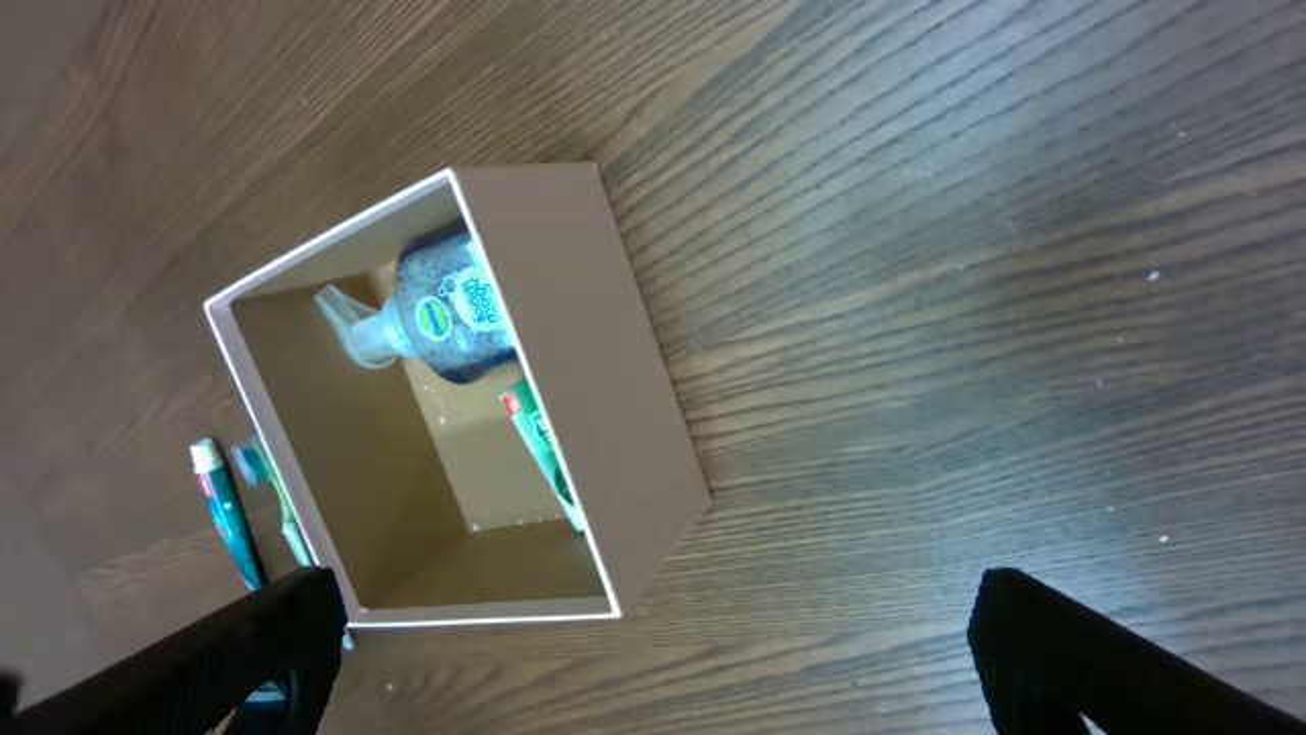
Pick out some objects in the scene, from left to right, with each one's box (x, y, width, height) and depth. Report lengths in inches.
beige box: [204, 163, 506, 464]; 16.5 in
toothbrush: [233, 435, 122, 214]; 20.6 in
soap pump bottle: [314, 233, 202, 151]; 13.3 in
green toothpaste tube: [500, 380, 86, 153]; 14.0 in

